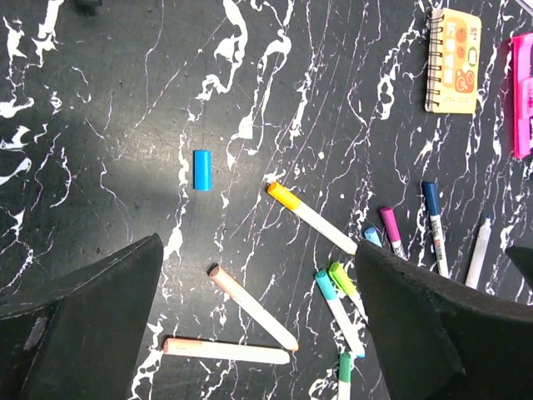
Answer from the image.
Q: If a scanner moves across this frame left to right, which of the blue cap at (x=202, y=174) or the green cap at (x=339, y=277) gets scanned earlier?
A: The blue cap
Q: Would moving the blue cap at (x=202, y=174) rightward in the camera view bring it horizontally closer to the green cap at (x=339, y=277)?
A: Yes
